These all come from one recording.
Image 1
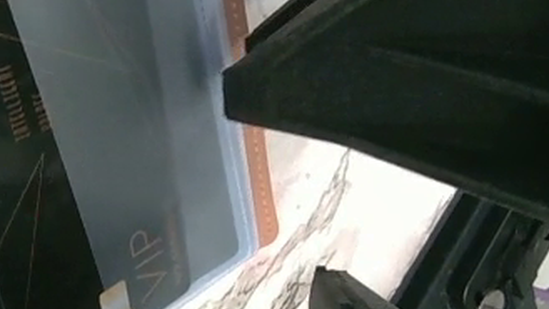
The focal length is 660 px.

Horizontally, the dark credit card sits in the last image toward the left.
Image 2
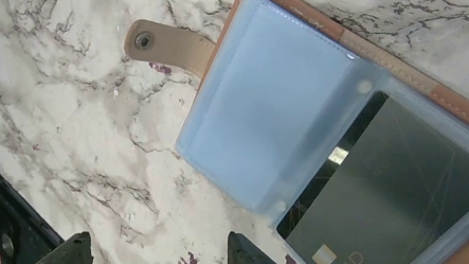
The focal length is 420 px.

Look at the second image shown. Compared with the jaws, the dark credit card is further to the right in the image.
